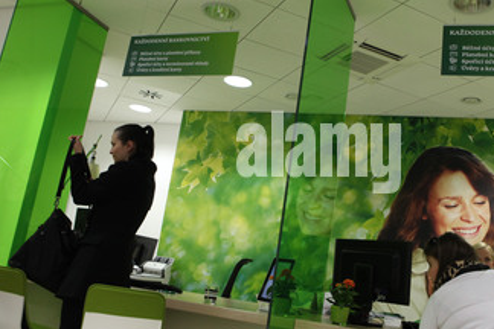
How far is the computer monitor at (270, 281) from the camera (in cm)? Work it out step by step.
Endpoints: (285, 258), (265, 302)
Actual span ≈ 27.9 cm
Apparent span = √((285 − 265)² + (302 − 258)²) = 48 px
Focal length ≈ 480 px
Distance from the camera = focal length × actual span / apparent span = 480 × 27.9 / 48 = 279.0 cm
